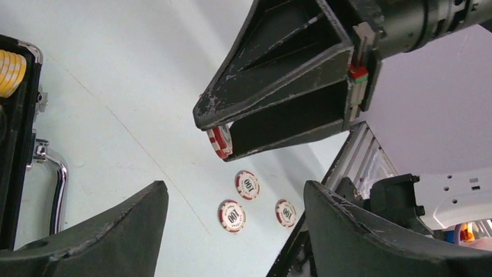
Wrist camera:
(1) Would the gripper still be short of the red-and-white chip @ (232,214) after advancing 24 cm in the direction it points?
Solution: no
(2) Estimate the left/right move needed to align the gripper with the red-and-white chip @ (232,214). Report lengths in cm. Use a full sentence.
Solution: The horizontal offset in the image from the tool tip to the red-and-white chip @ (232,214) is 0.4 cm to the left.
